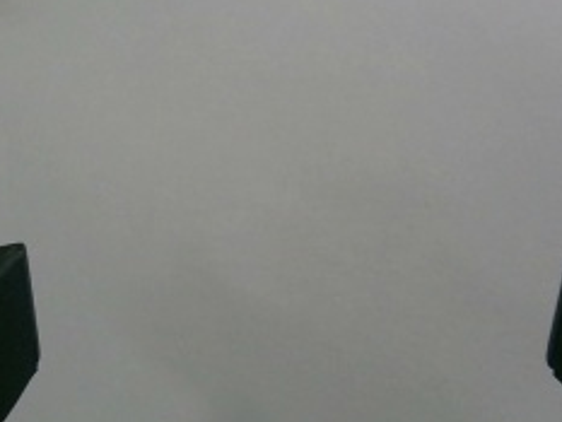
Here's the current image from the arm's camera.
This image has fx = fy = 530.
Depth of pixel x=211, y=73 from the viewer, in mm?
Its depth is about 298 mm.
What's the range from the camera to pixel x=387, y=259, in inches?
Roughly 8.6 in from the viewpoint.
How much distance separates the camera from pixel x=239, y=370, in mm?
192 mm from the camera.
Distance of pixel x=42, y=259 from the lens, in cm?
Depth: 22.7 cm.
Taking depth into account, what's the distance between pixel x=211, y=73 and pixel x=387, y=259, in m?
I'd say 0.151 m.
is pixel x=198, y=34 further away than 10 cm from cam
Yes.
